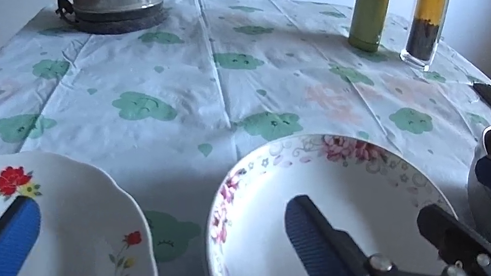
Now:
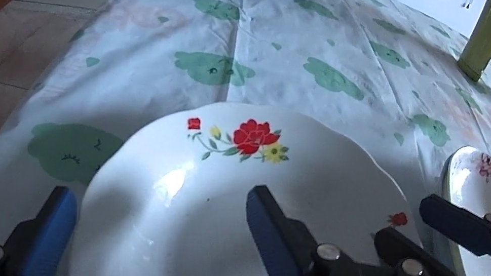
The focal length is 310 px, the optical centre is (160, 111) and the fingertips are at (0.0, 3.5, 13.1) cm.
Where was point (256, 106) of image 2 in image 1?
[17, 155]
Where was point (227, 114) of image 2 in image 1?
out of view
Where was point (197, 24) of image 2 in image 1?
[25, 89]
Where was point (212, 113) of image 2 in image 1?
out of view
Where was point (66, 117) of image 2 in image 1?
out of view
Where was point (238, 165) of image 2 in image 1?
[2, 204]
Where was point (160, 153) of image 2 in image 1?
out of view
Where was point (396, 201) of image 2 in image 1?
[134, 219]
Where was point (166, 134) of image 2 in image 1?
out of view
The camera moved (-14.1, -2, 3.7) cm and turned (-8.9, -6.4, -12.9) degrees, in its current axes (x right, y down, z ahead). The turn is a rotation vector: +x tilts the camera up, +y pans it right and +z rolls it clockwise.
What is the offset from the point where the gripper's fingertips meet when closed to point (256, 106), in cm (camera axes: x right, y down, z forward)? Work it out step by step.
Same point in image 1: (17, 155)
Lens distortion: too large to triangulate
Depth by eye: about 17.8 cm
Right of the camera: about 5.7 cm
Down from the camera: about -0.3 cm
From the fingertips = (right, down, depth) - fingertips = (5.7, -0.3, 17.8) - (0.0, 3.5, 13.1) = (5.7, -3.8, 4.7) cm
Is that point where the fingertips would close? no
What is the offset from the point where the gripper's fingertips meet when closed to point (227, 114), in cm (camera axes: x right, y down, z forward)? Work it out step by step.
Same point in image 1: out of view, so can't triangulate
Depth by eye: about 17.4 cm
Right of the camera = (x - centre x) * depth / focal length = (227 - 160) * 17.4 / 310 = 3.8 cm
Down from the camera = (y - centre y) * depth / focal length = (114 - 111) * 17.4 / 310 = 0.2 cm
From the fingertips = (right, down, depth) - fingertips = (3.8, 0.2, 17.4) - (0.0, 3.5, 13.1) = (3.8, -3.3, 4.3) cm
Is that point where the fingertips would close? no
